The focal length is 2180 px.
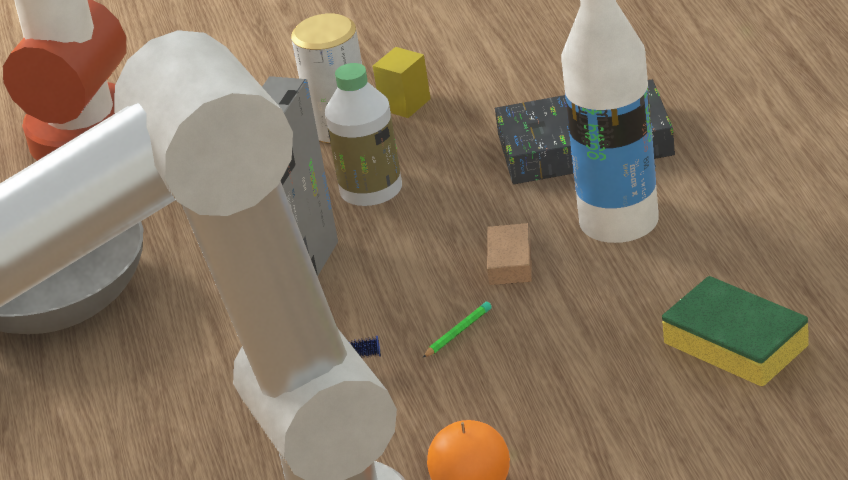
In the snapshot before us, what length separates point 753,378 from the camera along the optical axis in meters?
1.859

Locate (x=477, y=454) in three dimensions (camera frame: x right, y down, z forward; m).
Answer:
(0.043, 0.173, 1.755)

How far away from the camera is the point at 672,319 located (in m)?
1.897

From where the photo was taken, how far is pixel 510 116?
7.172ft

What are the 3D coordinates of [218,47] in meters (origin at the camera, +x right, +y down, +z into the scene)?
(-0.144, -0.135, 1.526)

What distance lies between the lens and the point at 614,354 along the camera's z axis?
75.58 inches

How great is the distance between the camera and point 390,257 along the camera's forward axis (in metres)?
2.078

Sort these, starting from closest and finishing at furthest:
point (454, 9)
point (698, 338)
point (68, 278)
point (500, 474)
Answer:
point (500, 474), point (698, 338), point (68, 278), point (454, 9)

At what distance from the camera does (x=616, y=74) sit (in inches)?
76.43

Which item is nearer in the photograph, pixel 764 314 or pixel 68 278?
pixel 764 314

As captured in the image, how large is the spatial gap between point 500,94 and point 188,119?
0.870 m

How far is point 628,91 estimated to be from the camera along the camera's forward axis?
195.6 cm

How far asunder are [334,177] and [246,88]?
73.1 centimetres

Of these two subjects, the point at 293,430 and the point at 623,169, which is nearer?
the point at 293,430

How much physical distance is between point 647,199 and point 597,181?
0.056 meters

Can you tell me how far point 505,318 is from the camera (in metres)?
1.981

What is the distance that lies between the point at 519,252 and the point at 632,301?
0.120 m
